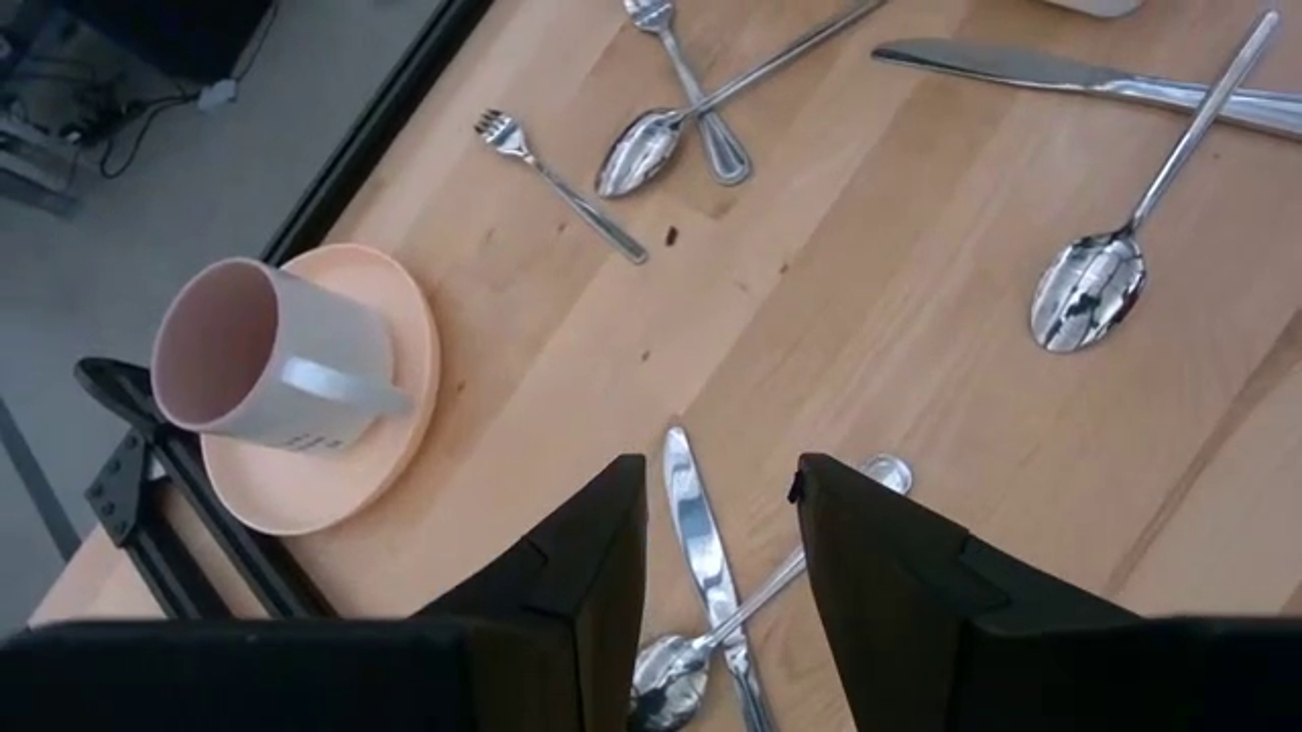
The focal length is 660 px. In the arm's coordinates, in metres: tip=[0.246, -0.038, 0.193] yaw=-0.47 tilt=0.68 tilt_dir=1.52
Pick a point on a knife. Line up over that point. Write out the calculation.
Knife: pixel (700, 550)
Going straight down, the gripper lands at: (823, 525)
Gap right in the picture ~ -0.058 m
Gap up in the picture ~ -0.010 m
Picture right, in the arm's axes = (cos(yaw), sin(yaw)) = (cos(-0.47), sin(-0.47)) = (0.892, -0.453)
Picture up, in the arm's axes = (-sin(yaw), cos(yaw)) = (0.453, 0.892)
Move = gap right * picture right + gap up * picture up = -0.058 * (0.892, -0.453) + (-0.010) * (0.453, 0.892) = (-0.056, 0.017) m
New position = tip + move = (0.246, -0.038) + (-0.056, 0.017) = (0.190, -0.021) m
Length of the move = sqrt((-0.056)**2 + 0.017**2) = 0.059 m
Lined up already (within 0.02 m)? 0.059 >= 0.02, so no
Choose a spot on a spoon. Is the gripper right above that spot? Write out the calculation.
Spoon: pixel (672, 667)
Going straight down, the gripper lands at: (823, 525)
Gap right in the picture ~ -0.070 m
Gap up in the picture ~ -0.063 m
Picture right, in the arm's axes = (cos(yaw), sin(yaw)) = (cos(-0.47), sin(-0.47)) = (0.892, -0.453)
Picture up, in the arm's axes = (-sin(yaw), cos(yaw)) = (0.453, 0.892)
Move = gap right * picture right + gap up * picture up = -0.070 * (0.892, -0.453) + (-0.063) * (0.453, 0.892) = (-0.091, -0.024) m
New position = tip + move = (0.246, -0.038) + (-0.091, -0.024) = (0.155, -0.062) m
Length of the move = sqrt((-0.091)**2 + (-0.024)**2) = 0.094 m
Lined up (within 0.02 m)? 0.094 >= 0.02, so no
